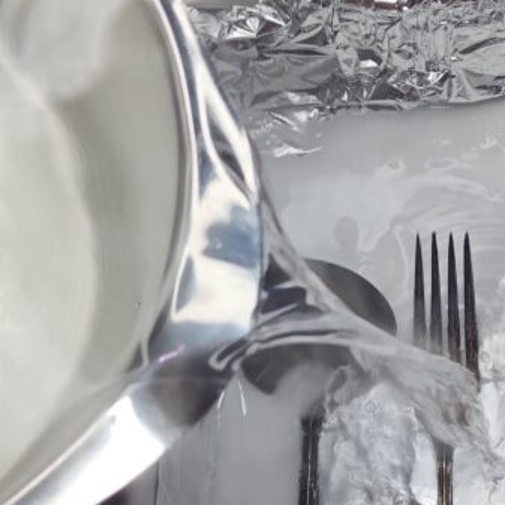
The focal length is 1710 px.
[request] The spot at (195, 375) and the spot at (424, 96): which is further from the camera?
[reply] The spot at (424, 96) is further away.
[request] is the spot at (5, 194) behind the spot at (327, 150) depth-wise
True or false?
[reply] False.
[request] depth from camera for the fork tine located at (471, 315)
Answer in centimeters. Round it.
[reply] 56 cm, roughly.
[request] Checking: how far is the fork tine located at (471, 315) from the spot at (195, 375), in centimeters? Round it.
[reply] Estimated: 16 cm.
